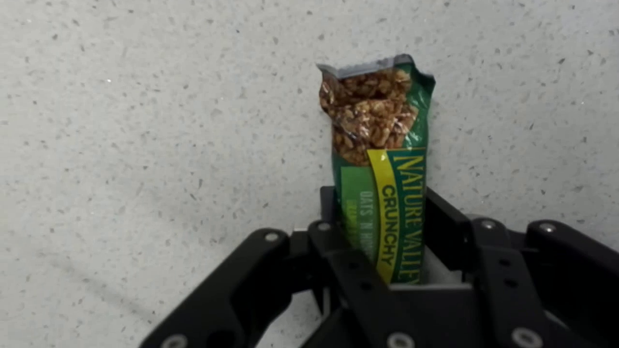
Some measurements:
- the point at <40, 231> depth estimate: 19.3 centimetres
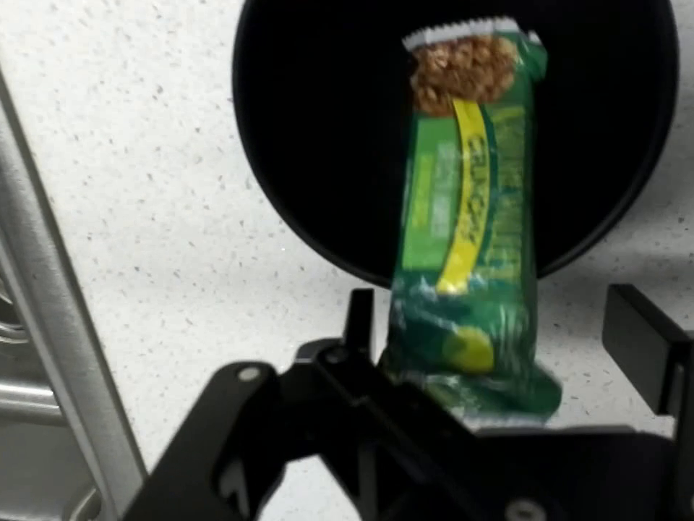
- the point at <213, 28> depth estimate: 21.9 centimetres
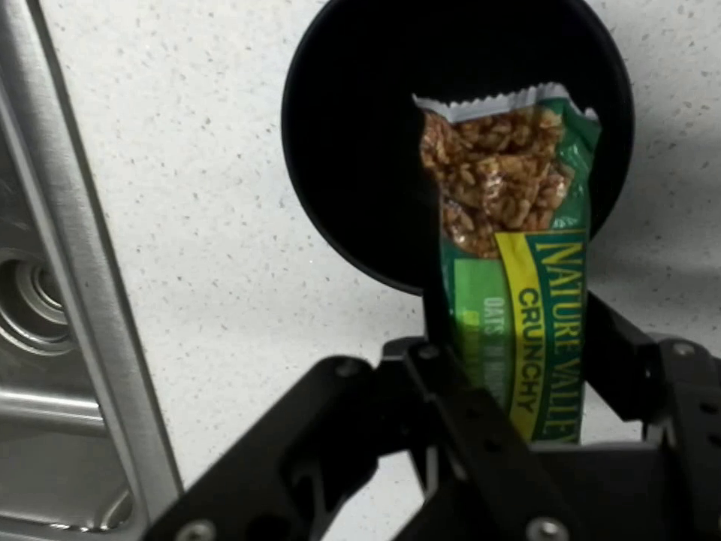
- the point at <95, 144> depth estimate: 30.7 centimetres
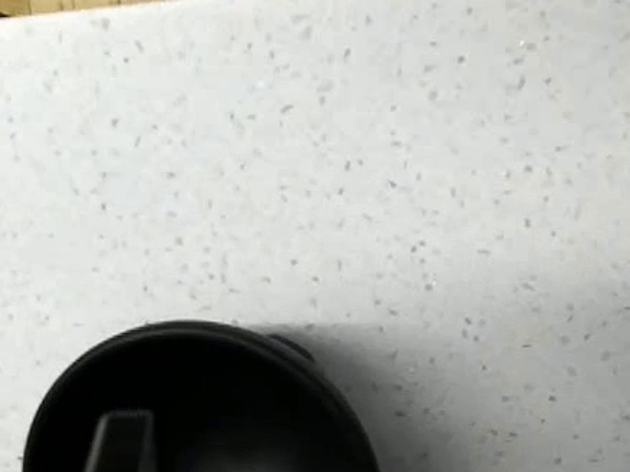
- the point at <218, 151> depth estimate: 38.9 centimetres
